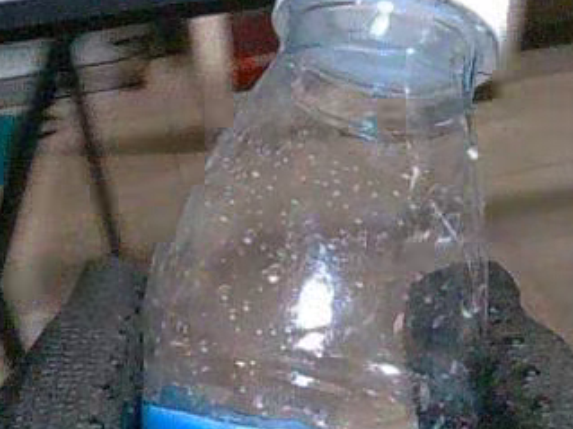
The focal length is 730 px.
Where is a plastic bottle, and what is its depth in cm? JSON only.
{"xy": [315, 300], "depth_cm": 7.1}
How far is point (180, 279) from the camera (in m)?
0.078
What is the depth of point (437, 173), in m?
0.079
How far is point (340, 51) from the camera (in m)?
0.081
